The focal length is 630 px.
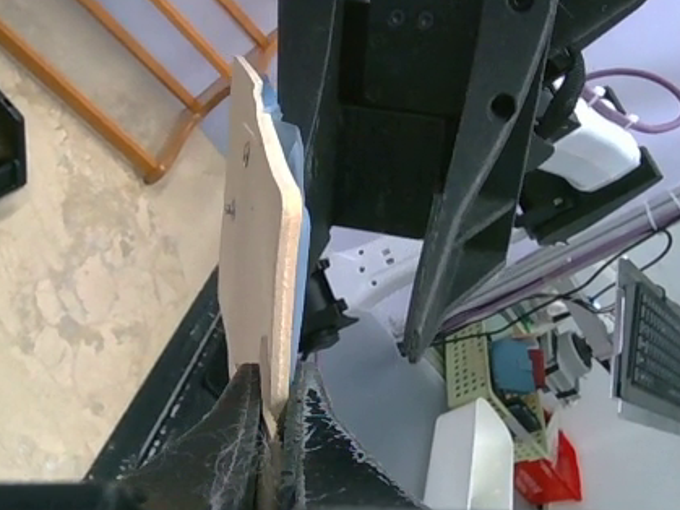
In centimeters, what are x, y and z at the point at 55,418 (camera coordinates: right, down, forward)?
(-23.4, 13.4, 50.7)

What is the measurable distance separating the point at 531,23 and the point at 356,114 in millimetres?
68

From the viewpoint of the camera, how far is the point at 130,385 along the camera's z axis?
583 millimetres

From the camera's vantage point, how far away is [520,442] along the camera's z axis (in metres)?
1.084

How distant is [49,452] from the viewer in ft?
1.603

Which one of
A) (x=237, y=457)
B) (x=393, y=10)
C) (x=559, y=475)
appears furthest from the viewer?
(x=559, y=475)

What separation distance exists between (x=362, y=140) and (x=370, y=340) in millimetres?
761

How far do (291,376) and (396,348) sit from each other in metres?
0.924

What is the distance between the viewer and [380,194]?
24.5 cm

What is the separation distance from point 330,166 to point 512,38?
0.075 meters

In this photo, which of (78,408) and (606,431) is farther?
(606,431)

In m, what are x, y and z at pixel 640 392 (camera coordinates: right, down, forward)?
(0.376, 0.172, 0.795)

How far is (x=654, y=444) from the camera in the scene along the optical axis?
318.0 centimetres

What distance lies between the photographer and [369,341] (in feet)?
3.177

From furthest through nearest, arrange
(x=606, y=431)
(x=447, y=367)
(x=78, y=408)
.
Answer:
1. (x=606, y=431)
2. (x=447, y=367)
3. (x=78, y=408)

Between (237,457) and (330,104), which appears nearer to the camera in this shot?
(237,457)

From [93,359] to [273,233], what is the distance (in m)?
0.497

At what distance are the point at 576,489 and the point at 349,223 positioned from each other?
344.7cm

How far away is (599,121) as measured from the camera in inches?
18.26

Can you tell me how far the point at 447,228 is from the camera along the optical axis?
0.616 feet

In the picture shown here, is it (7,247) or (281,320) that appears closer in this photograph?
(281,320)

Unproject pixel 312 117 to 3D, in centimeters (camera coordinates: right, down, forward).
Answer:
(-0.9, -4.4, 20.5)

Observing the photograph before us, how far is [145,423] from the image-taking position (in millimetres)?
578
